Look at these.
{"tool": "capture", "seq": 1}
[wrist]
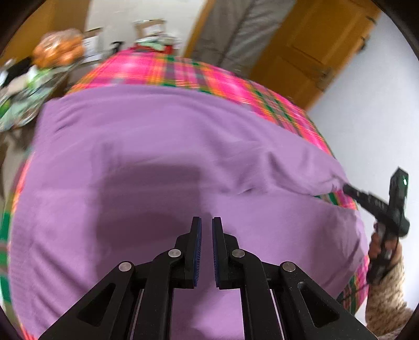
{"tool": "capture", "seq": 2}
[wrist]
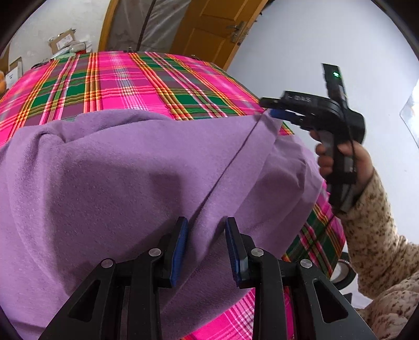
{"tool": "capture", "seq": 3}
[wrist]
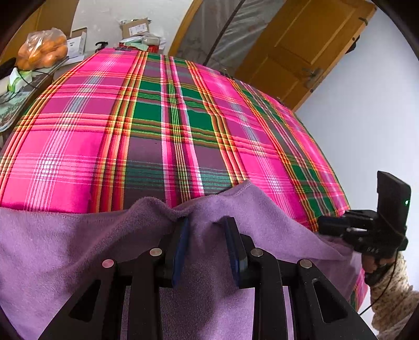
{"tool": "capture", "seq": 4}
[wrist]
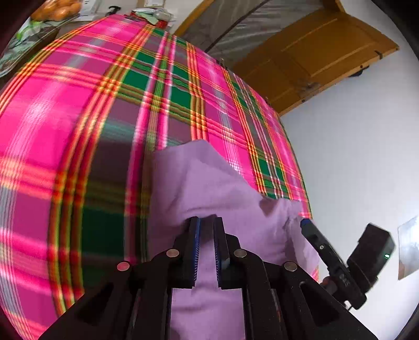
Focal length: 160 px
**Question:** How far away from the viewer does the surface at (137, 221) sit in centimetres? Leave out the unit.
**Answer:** 12.7

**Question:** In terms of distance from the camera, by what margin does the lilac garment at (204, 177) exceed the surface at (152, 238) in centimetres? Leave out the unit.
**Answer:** 3.0

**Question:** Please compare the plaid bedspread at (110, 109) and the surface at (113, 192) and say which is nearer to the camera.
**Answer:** surface at (113, 192)

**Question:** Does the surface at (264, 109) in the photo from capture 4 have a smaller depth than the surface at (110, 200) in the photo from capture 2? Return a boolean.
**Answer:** false

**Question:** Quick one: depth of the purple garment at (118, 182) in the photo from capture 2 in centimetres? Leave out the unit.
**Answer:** 10.1

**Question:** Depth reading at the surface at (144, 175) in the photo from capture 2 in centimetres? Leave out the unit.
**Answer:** 11.5

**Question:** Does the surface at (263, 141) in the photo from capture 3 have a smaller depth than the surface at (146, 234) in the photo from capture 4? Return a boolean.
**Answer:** false

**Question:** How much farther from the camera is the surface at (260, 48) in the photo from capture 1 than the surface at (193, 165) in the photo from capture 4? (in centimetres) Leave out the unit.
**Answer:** 116.0

